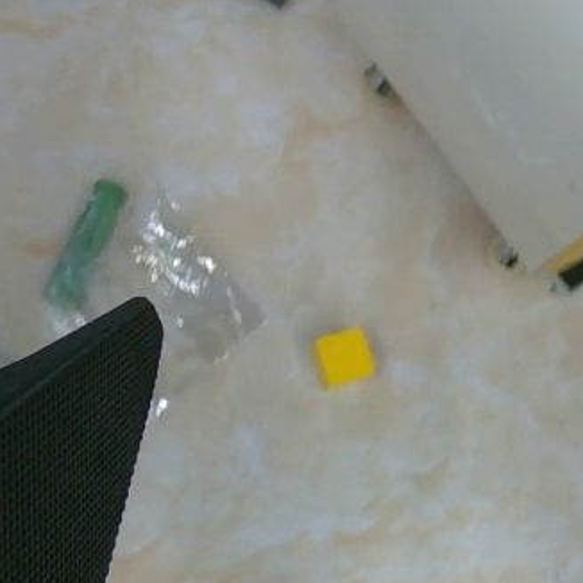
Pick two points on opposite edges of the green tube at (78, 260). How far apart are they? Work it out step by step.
Real size ≈ 7.0 cm
Opposite edges: (59, 308), (110, 180)
Size in pixels = sqrt((110 - 59)^2 + (308 - 180)^2) = 138 px
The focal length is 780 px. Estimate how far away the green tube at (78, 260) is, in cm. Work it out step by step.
Depth = focal length * real size / size in pixels = 780 * 7.0 / 138 = 39.6 cm
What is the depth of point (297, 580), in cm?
37.8
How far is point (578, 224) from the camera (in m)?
0.298
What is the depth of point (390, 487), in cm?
40.1
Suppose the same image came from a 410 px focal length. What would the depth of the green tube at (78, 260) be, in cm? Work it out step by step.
Depth = focal length * real size / size in pixels = 410 * 7.0 / 138 = 20.8 cm
